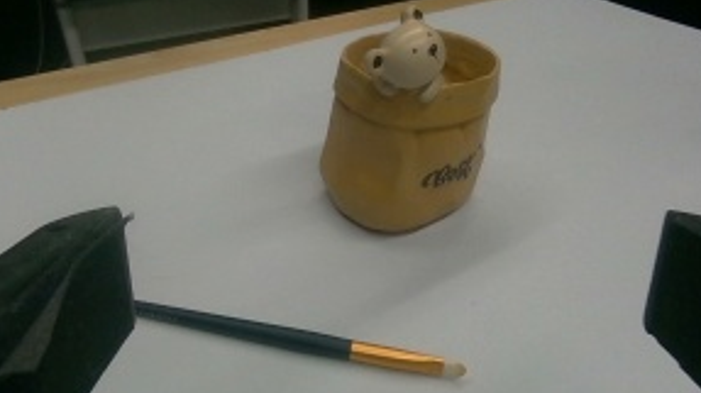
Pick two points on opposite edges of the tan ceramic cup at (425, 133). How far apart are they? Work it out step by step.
Real span ~ 7.4 cm
Endpoints: (331, 116), (482, 144)
Span in the image = sqrt((482 - 331)**2 + (144 - 116)**2) = 154 px
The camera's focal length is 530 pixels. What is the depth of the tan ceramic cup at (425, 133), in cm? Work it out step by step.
Distance = focal length * real span / span in the image = 530 * 7.4 / 154 = 25.5 cm
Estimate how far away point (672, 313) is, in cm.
8.7
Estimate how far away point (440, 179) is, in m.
0.250
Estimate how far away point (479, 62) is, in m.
0.262
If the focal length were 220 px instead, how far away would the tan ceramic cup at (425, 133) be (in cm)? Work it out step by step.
Distance = focal length * real span / span in the image = 220 * 7.4 / 154 = 10.6 cm
